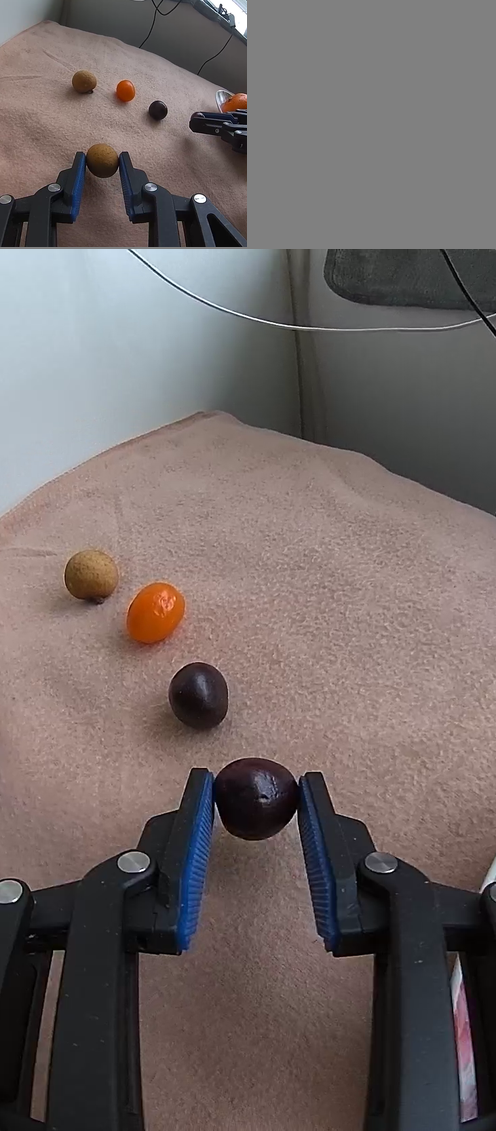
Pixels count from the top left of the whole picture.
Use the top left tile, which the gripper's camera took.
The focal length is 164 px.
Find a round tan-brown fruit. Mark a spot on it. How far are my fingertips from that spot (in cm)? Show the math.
Where the fingertips would meet: at (102, 157), depth ≈ 13.1 cm
Round tan-brown fruit: at (102, 160), depth ≈ 11.2 cm
Ahead = object depth - fingertip depth = 11.2 - 13.1 = -1.9 cm
Right of the fingertips ≈ 0.0 cm
Down from the fingertips ≈ -0.2 cm
Distance = √(ahead² + right² + down²) = √((-1.9)² + 0.0² + (-0.2)²) = 1.9 cm
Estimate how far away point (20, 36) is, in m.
0.238
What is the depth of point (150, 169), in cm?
14.8
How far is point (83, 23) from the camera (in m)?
0.446
